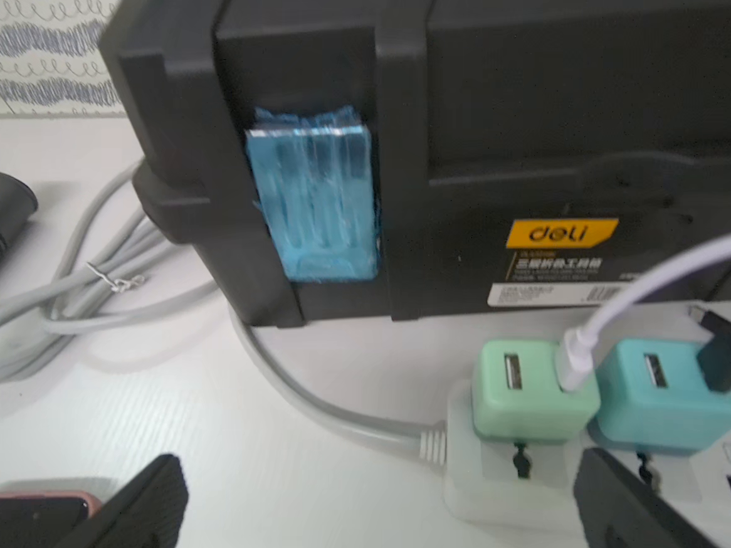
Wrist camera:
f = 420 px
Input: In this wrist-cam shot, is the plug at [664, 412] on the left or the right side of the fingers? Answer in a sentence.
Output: Relative to the end effector, the plug at [664, 412] falls on the right.
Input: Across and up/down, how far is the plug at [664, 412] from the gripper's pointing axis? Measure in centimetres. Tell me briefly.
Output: You'd move 9.9 centimetres to the right and 2.8 centimetres down.
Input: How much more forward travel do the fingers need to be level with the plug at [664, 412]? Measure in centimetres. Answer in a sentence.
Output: The approach-axis offset between the TCP and the plug at [664, 412] is 4.3 centimetres.
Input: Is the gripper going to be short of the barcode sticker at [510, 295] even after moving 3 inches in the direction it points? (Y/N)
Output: Y
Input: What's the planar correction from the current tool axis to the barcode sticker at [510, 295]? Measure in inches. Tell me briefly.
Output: Move 2.8 inches to the right and 1.7 inches down.
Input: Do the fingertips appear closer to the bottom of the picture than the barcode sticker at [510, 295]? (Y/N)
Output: Y.
